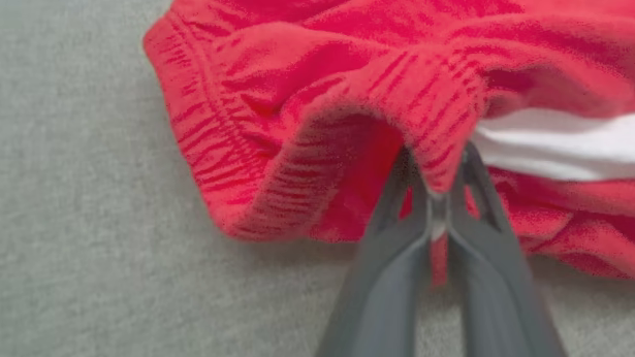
camera range to the point at (235, 267) ... 0.159 metres
the point at (568, 244) vs the point at (180, 189) farther ... The point at (180, 189)
more distant of the point at (70, 295) / the point at (211, 30) ... The point at (211, 30)
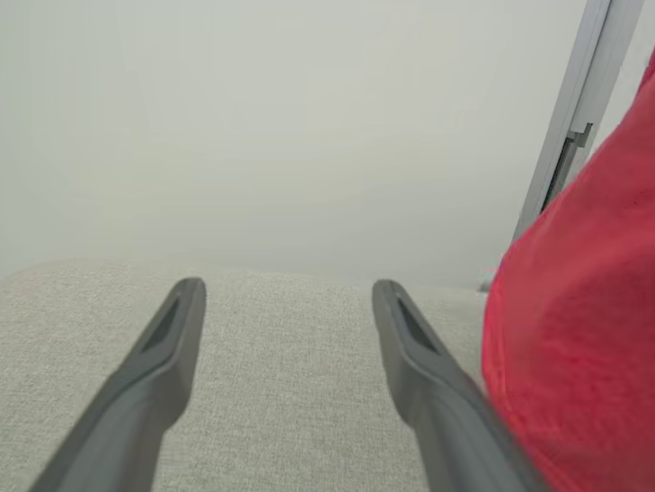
camera range to the point at (257, 232) ... 0.742 metres
the point at (223, 70) vs the point at (232, 487) farther ... The point at (223, 70)
more distant of the point at (217, 337) / the point at (345, 426) ... The point at (217, 337)
